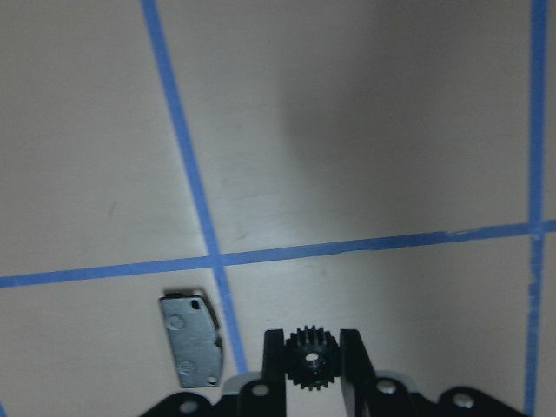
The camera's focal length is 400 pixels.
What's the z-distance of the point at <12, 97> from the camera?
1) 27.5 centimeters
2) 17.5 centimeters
1
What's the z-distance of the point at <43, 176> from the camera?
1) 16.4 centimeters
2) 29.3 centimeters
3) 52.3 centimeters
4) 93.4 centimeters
2
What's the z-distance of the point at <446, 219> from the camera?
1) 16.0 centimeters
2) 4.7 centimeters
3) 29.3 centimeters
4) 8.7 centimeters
3
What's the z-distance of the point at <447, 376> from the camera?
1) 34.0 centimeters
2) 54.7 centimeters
1
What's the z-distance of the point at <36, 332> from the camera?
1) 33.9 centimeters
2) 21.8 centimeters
1
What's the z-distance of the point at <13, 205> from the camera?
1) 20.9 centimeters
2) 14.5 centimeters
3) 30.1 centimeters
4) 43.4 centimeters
3
